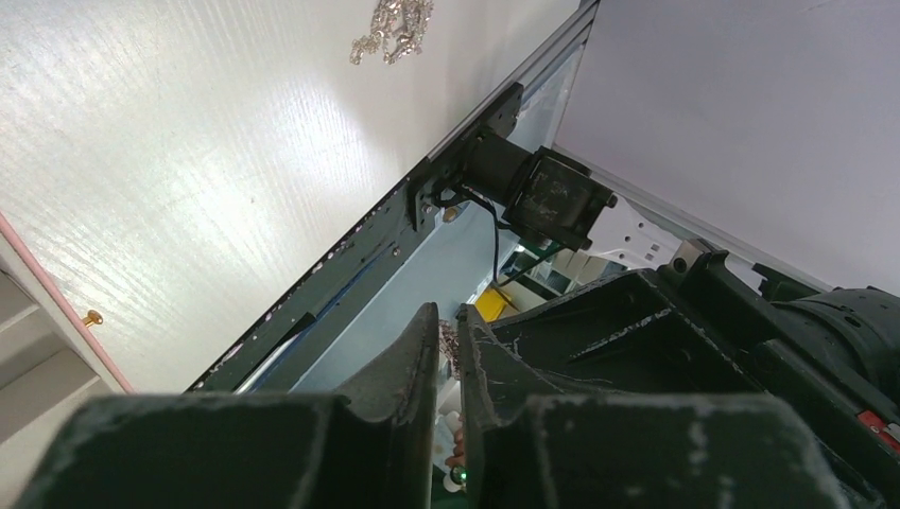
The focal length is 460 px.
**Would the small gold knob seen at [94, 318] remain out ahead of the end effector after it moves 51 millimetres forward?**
No.

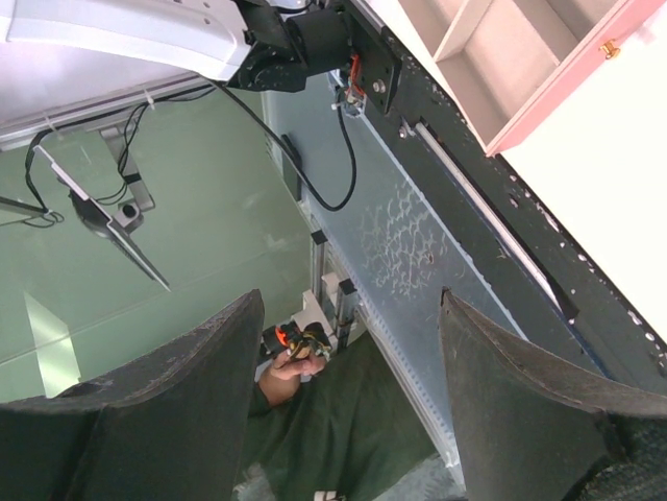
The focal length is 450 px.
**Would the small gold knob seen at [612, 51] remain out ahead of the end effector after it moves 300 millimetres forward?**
No.

